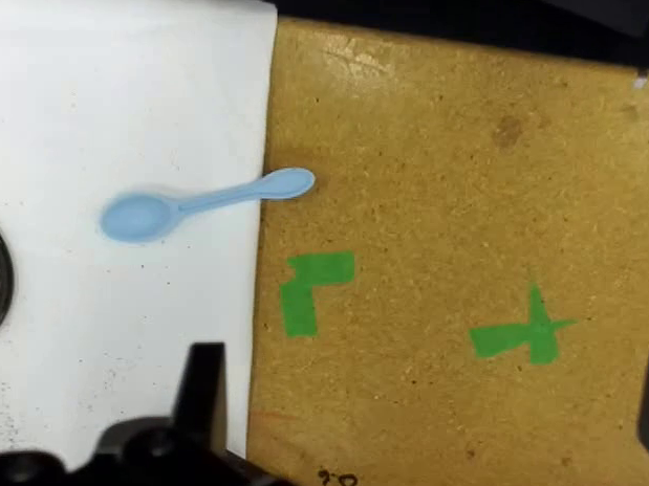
What's the depth to pixel <591, 395>? Tell me briefly.
Answer:
560 mm, roughly.
Compute the norm of the vector from pixel <456, 302> to pixel <374, 200>. Tell me briefly.
Answer:
93 mm
What is the Euclidean distance between pixel <591, 395> and pixel <40, 269>? Tell me briefly.
Answer:
About 403 mm, straight-line.
Give me the depth of pixel <40, 269>. Answer in a sentence.
Answer:
I'd say 527 mm.
From the camera, how far is pixel <596, 446>? Tell me briefly.
Answer:
Depth: 569 mm.
